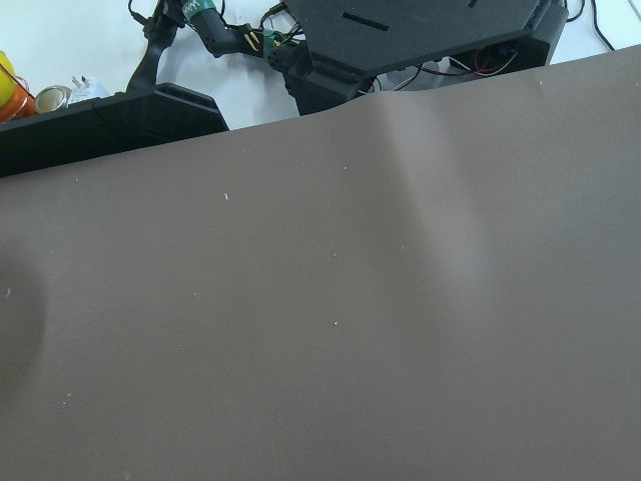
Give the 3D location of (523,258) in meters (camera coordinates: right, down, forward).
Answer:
(0.161, 0.012, 0.371)

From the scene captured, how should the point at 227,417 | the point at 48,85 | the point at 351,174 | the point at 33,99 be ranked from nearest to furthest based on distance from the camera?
the point at 227,417, the point at 351,174, the point at 33,99, the point at 48,85

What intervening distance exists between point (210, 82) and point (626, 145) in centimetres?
49.7

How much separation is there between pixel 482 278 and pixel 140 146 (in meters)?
0.371

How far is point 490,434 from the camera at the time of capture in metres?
0.323

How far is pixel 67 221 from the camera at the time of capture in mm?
448

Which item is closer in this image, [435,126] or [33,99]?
[435,126]

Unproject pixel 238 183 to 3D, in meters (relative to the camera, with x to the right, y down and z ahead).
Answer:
(-0.077, -0.056, 0.438)

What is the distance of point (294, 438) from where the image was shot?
1.117 ft

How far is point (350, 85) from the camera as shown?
1.485 feet

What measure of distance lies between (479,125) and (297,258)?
0.675 feet

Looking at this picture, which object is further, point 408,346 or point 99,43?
point 99,43

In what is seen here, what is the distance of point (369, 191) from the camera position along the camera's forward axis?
41.5cm

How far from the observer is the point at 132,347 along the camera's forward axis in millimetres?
387

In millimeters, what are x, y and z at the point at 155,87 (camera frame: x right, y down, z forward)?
(-155, -146, 438)

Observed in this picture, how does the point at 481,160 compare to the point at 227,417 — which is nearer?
the point at 227,417

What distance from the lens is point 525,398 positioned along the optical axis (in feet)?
1.081

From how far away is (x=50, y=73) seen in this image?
67.7 cm

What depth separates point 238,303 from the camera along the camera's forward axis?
0.389m

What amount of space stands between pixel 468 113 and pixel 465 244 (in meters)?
0.133

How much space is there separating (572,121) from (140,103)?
39.7 centimetres

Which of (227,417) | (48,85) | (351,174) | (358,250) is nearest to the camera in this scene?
(227,417)

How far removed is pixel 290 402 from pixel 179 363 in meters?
0.097
